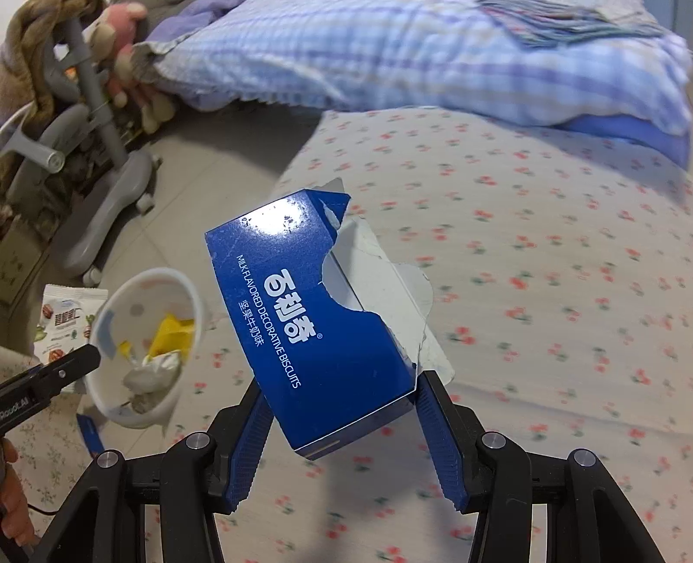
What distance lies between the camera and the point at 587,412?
0.454 feet

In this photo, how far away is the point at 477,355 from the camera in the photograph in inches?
7.08

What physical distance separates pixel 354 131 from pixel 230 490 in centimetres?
37.6

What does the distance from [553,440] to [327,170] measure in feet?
1.05

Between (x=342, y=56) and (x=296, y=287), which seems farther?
(x=342, y=56)

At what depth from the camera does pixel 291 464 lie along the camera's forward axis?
0.17 meters

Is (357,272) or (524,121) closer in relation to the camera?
(357,272)

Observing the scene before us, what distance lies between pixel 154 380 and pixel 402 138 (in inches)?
14.53

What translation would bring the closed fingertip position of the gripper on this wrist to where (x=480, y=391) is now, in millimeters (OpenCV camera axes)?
(83, 28, 39)

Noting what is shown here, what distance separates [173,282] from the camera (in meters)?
0.32

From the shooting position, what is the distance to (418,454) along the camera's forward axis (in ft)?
0.52

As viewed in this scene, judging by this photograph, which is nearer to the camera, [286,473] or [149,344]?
[286,473]

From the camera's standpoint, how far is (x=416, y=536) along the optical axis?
0.13m

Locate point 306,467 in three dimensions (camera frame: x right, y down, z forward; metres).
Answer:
(-0.025, 0.115, 0.168)

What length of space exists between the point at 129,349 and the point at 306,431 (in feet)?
1.24

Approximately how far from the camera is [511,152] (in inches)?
10.24

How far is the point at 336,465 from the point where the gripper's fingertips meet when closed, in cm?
8.3

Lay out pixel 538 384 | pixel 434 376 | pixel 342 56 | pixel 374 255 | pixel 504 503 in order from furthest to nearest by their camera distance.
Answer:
pixel 342 56, pixel 538 384, pixel 374 255, pixel 434 376, pixel 504 503

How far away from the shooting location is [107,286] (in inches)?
32.19

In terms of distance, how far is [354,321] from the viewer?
0.349 ft

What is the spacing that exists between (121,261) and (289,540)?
3.536 feet

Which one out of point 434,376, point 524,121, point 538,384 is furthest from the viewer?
point 524,121

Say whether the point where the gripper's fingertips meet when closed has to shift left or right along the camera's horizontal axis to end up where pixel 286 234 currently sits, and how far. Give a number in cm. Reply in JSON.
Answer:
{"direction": "left", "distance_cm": 2.5}

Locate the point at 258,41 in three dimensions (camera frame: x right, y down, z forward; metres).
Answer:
(-0.206, -0.576, 0.512)

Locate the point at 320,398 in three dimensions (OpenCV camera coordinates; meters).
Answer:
(-0.009, 0.037, 0.096)

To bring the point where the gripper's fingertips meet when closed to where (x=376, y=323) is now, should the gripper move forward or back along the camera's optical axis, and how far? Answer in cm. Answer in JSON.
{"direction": "back", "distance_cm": 2.3}

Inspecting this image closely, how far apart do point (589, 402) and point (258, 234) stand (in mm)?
219
